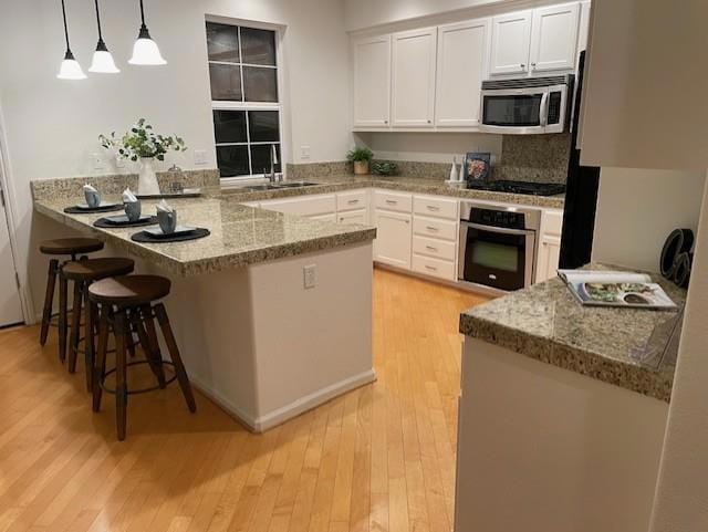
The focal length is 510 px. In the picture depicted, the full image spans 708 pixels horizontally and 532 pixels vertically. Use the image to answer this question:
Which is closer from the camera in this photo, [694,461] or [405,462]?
[694,461]

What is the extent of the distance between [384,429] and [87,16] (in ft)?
11.3

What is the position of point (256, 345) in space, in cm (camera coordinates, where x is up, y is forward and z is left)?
(-35, 226, 43)

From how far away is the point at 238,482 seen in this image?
2006mm

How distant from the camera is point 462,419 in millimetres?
1299

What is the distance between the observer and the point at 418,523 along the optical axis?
1799 millimetres

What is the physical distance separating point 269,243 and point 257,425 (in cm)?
83

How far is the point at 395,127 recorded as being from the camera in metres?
4.98

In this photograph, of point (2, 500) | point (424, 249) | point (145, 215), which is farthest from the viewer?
point (424, 249)

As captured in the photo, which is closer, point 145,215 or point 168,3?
point 145,215

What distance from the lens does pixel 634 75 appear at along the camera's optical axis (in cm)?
88

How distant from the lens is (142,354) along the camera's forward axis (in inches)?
125

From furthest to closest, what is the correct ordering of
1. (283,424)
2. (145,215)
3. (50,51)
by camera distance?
1. (50,51)
2. (145,215)
3. (283,424)

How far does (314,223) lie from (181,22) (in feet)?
8.18

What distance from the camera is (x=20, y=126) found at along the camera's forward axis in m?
3.48

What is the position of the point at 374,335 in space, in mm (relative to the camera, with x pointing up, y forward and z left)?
(-466, 3441, -137)

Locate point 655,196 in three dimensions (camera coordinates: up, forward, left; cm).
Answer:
(21, 155, -91)

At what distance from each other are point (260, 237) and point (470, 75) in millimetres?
2781

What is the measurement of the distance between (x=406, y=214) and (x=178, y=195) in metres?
1.97

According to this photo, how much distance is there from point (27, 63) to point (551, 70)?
3633mm

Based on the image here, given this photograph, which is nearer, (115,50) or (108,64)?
(108,64)

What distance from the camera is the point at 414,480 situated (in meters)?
2.02

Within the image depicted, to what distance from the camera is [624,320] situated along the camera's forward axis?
1.21 metres
